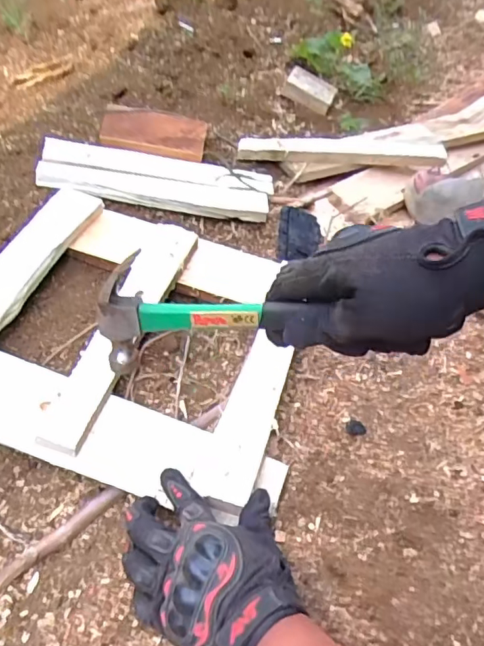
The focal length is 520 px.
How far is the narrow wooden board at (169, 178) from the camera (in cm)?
79.5
